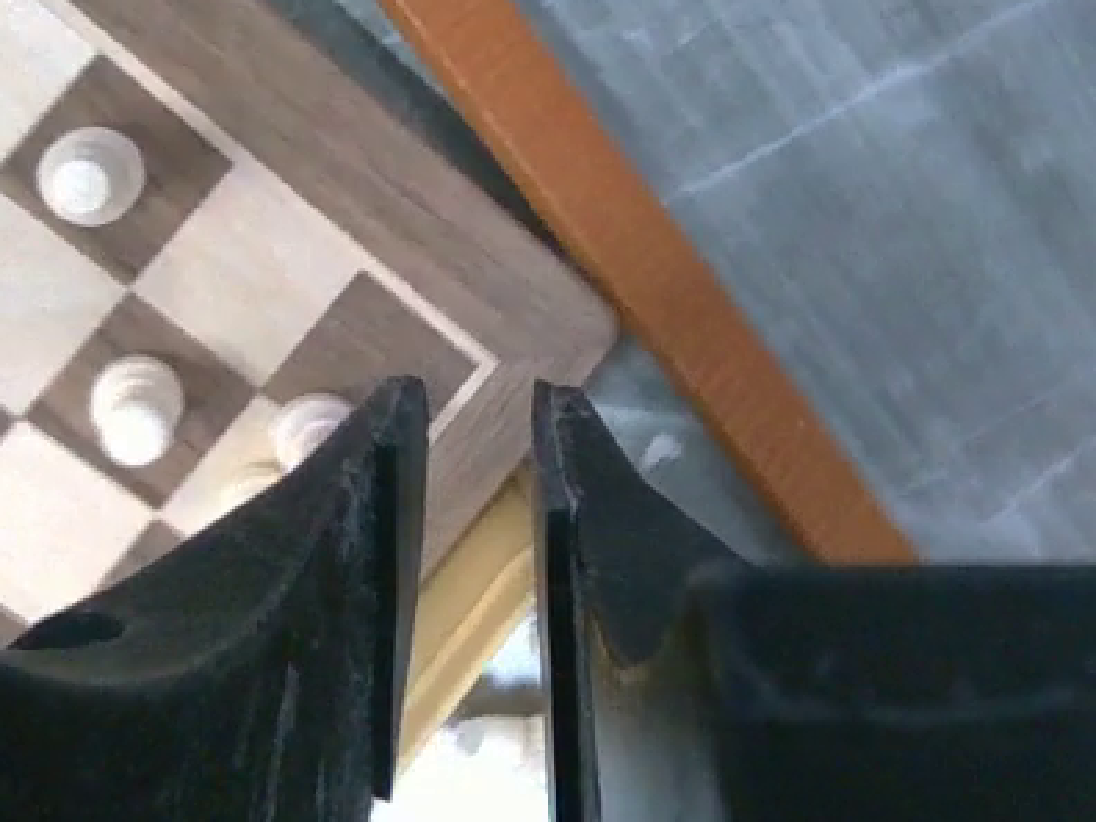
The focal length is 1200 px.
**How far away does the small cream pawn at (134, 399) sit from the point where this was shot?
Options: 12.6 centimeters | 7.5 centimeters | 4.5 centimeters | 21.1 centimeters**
21.1 centimeters

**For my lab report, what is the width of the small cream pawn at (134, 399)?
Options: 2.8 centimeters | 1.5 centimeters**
1.5 centimeters

